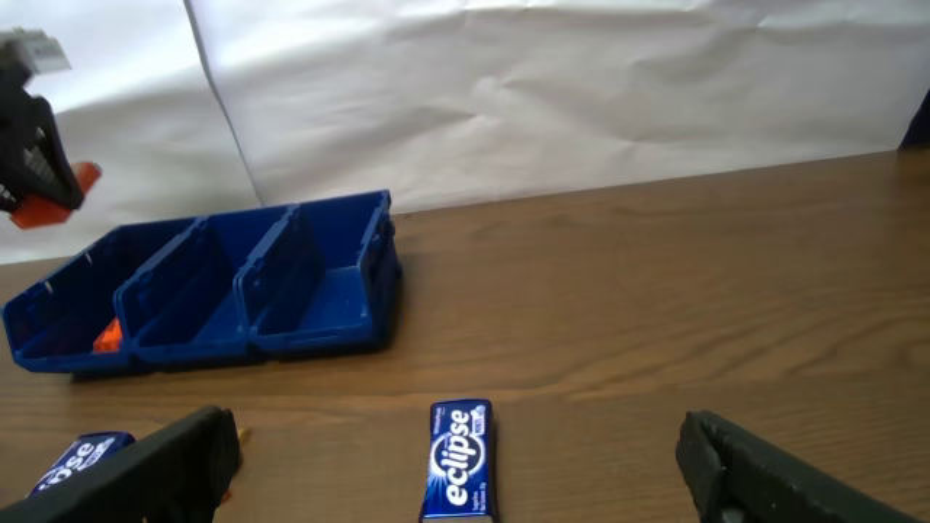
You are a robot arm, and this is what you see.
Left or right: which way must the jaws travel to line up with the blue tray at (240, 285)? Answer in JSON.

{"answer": "left"}

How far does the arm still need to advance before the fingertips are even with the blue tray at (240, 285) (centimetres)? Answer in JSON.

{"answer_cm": 23.3}

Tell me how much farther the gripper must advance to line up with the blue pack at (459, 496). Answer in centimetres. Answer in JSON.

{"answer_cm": 8.2}

